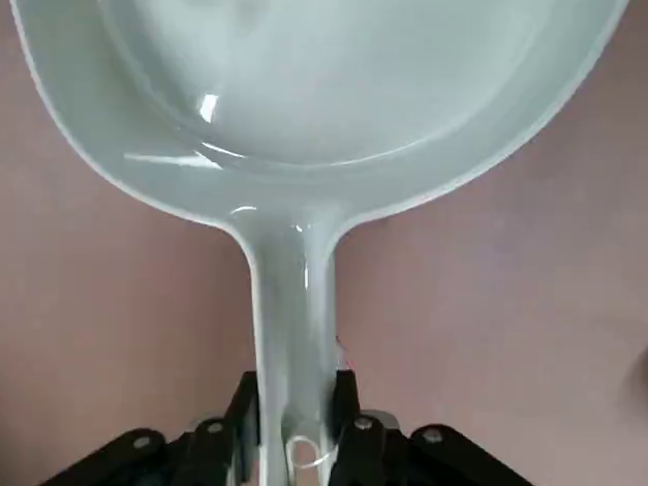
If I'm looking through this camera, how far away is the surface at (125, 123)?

0.176 m or so.

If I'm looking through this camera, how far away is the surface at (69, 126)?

0.151 m or so.

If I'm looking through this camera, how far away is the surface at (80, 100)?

0.162 m or so.

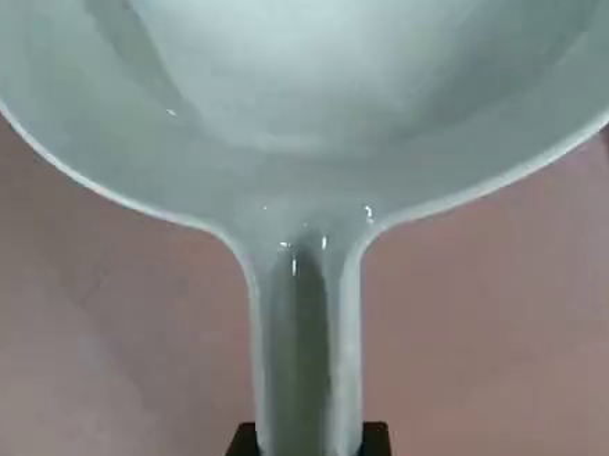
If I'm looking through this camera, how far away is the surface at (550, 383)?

0.408 m or so.

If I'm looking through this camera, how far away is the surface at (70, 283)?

0.410 m or so.

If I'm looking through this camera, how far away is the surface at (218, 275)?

0.401 m or so.

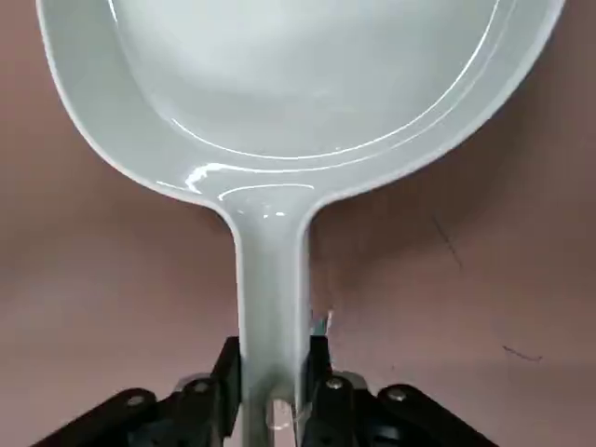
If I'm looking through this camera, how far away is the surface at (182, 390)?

0.106 m or so.

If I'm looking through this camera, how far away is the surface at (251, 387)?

0.140 m or so.

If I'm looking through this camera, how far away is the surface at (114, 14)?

0.191 m or so.

